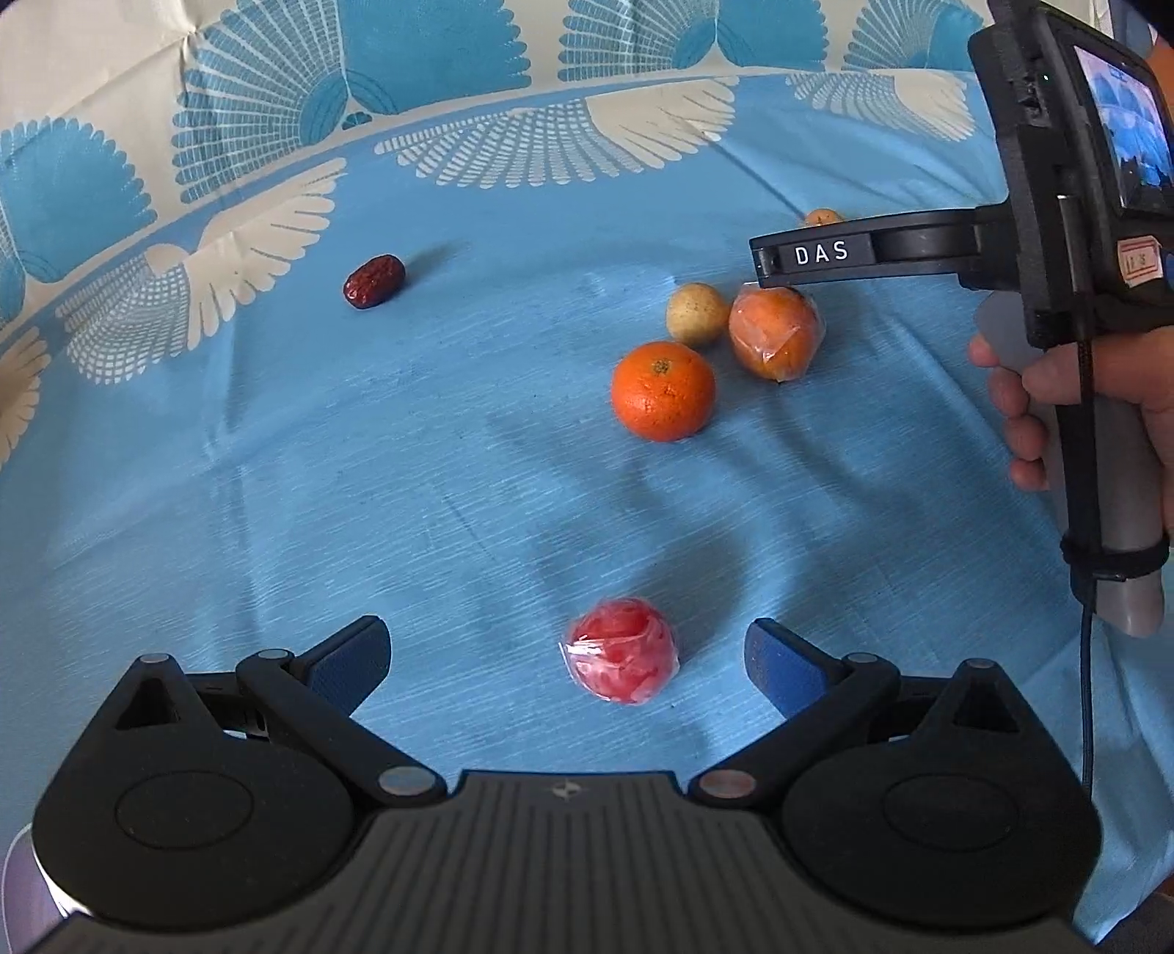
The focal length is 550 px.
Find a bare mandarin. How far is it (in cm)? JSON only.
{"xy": [662, 390], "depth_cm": 18.4}
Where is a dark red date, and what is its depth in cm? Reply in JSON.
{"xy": [375, 281], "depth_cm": 24.1}
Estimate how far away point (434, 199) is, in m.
0.289
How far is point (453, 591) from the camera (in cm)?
18.0
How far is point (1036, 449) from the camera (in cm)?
15.3
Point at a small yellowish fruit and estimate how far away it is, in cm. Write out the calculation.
Location: (695, 314)
Endpoints: (666, 309), (727, 321)
Size in the image = √((727 - 666)² + (321 - 309)²) = 62 px
Physical size ≈ 2.5 cm
Depth = focal length × physical size / size in the image = 550 × 2.5 / 62 = 22.2 cm
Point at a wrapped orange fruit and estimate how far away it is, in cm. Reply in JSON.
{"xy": [775, 331], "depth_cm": 18.8}
